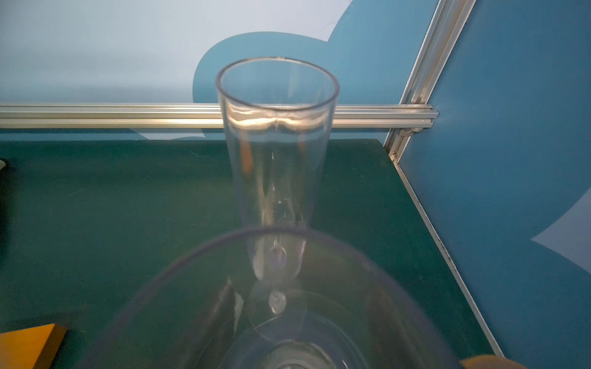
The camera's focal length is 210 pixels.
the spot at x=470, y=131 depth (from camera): 12.2 inches
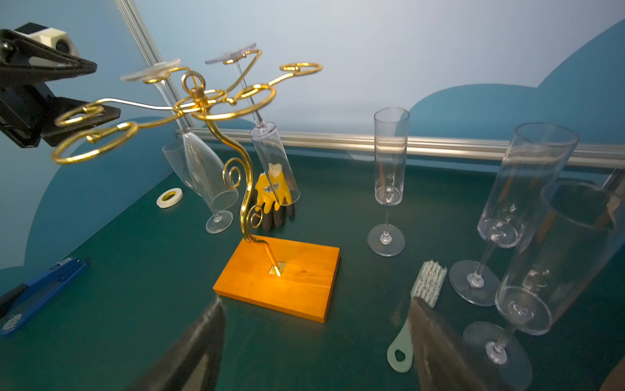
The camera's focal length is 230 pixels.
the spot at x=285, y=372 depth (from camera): 13.2 inches
